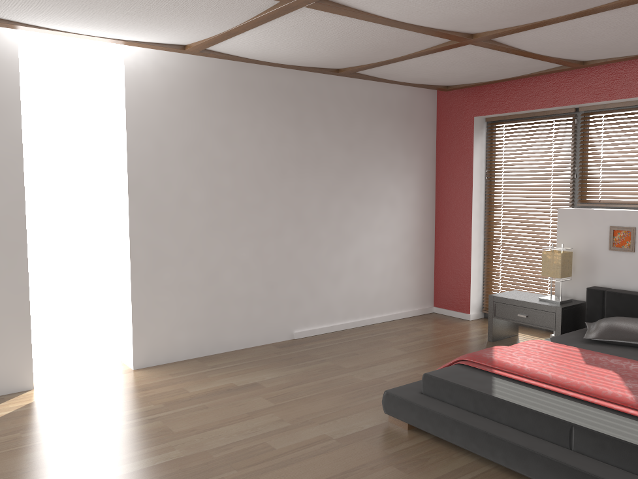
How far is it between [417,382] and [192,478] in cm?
149

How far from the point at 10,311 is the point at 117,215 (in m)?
1.06

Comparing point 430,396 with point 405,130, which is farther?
point 405,130

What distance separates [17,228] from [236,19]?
203cm

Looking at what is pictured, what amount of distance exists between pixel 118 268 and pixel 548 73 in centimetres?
395

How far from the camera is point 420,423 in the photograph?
3.22m

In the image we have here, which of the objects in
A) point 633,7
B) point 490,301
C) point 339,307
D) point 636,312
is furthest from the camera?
point 339,307

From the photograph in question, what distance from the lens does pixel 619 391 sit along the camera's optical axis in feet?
9.62

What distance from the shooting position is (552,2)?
9.73ft

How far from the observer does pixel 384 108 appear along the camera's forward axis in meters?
5.82

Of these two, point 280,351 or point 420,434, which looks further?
point 280,351

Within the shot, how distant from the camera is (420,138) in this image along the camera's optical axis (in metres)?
6.16

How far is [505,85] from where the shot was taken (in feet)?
18.3

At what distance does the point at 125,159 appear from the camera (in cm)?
432

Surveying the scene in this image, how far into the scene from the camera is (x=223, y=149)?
188 inches

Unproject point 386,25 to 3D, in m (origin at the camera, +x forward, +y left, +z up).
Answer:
(3.50, -0.41, 1.29)

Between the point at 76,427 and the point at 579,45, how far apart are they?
399 cm

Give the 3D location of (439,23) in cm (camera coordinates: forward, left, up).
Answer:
(341, -71, 127)

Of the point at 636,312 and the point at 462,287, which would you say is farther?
the point at 462,287

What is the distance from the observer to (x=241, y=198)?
4.90 m

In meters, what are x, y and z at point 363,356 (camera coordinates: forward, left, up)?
(4.79, -0.37, -0.97)

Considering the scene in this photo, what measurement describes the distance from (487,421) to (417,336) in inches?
95.3

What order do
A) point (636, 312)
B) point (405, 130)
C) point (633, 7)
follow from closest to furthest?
point (633, 7) → point (636, 312) → point (405, 130)
